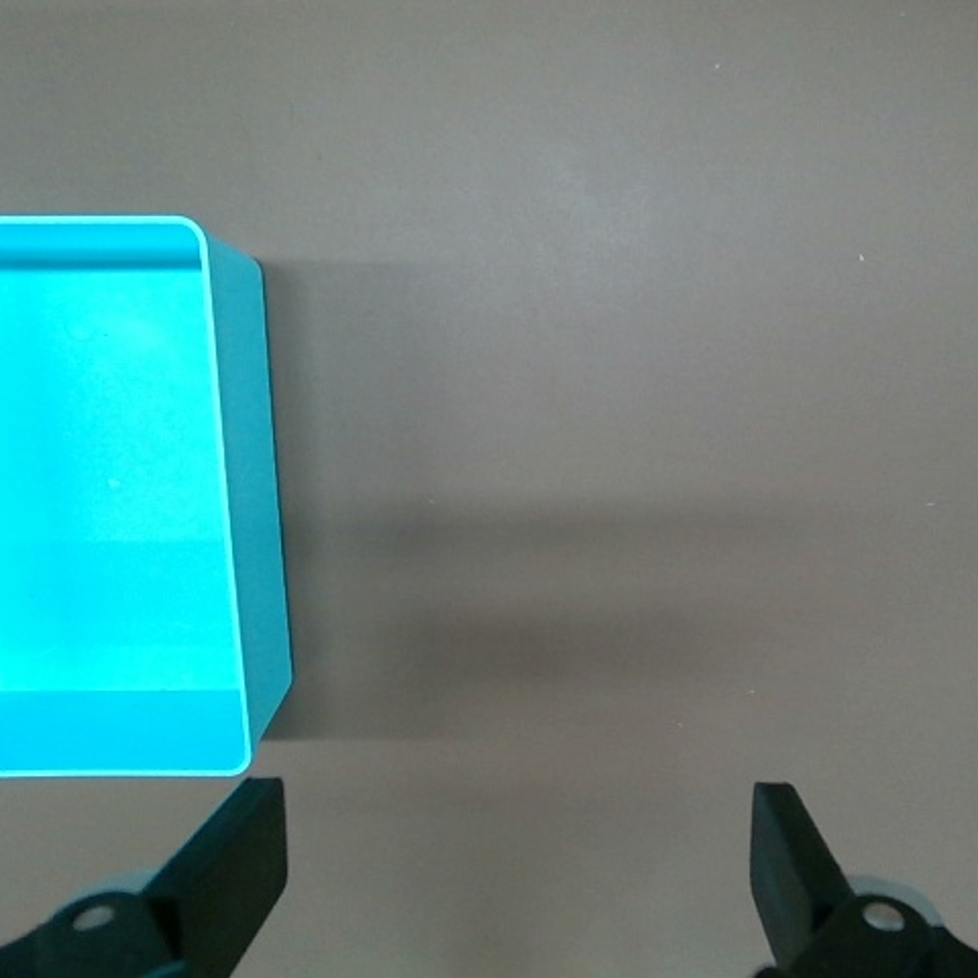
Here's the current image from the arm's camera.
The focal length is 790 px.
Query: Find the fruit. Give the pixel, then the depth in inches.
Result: not in this picture
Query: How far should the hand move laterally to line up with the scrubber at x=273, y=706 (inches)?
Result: not found
